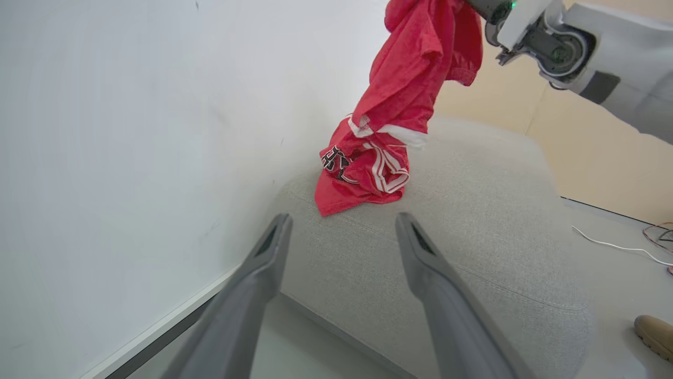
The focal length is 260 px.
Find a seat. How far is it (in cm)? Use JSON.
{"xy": [473, 237], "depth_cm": 37.8}
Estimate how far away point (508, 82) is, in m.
1.378
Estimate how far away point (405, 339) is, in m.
0.401
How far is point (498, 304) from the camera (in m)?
0.329
